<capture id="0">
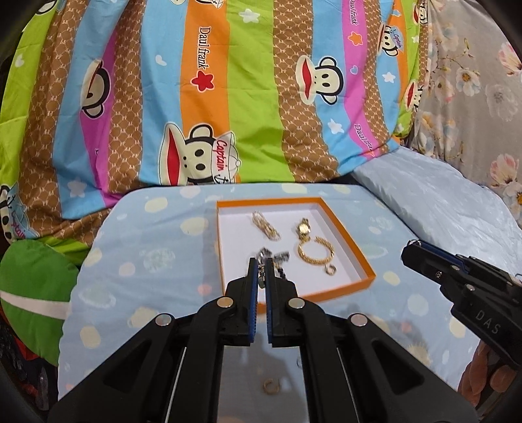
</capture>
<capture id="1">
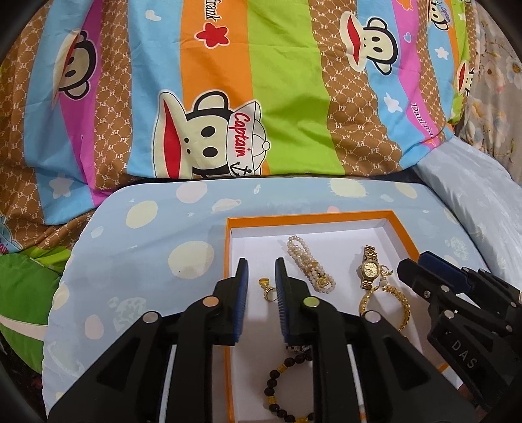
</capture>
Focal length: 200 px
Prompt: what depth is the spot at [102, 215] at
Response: 24.4 centimeters

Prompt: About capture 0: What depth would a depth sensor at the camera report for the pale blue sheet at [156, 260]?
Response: 26.7 centimeters

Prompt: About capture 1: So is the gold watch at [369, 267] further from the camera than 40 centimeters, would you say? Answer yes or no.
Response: no

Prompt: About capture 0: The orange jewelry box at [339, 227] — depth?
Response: 33.2 centimeters

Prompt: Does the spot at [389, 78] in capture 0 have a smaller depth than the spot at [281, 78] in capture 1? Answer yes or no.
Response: no

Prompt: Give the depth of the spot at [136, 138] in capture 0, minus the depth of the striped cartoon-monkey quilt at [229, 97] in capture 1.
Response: 12.4 centimeters

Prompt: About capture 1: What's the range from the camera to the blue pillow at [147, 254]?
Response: 20.0 centimeters

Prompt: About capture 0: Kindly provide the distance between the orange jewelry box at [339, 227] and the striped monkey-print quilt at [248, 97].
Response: 42.2 centimeters

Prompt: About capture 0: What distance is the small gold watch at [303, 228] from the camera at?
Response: 34.3 centimeters

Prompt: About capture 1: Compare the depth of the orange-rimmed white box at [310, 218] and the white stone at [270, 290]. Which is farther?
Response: the orange-rimmed white box

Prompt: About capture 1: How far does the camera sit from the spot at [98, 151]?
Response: 30.7 centimeters

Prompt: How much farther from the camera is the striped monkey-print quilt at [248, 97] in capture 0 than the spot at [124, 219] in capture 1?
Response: 26.0 centimeters

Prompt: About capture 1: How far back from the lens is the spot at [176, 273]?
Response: 18.6 centimeters

